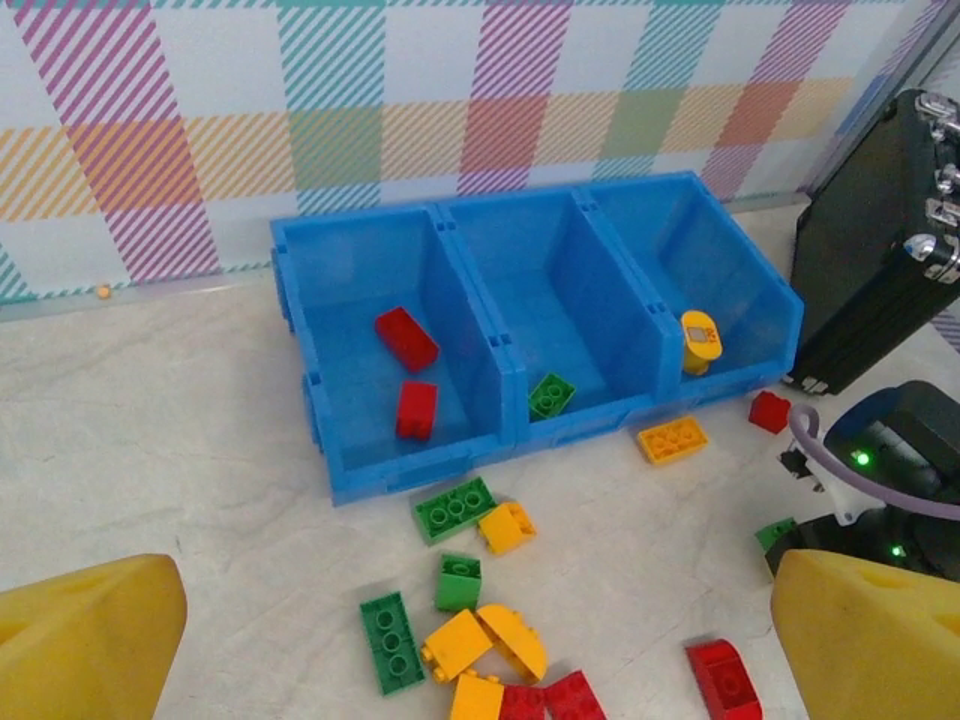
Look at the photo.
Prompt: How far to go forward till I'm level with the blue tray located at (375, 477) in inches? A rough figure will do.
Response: 12 inches.

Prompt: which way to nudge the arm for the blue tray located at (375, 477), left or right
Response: Left.

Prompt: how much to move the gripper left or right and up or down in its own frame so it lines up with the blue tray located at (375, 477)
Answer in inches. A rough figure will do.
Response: Left by 3 inches, down by 8 inches.

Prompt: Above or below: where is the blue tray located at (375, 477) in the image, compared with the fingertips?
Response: Above.

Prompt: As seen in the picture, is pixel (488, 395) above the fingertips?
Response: Yes.

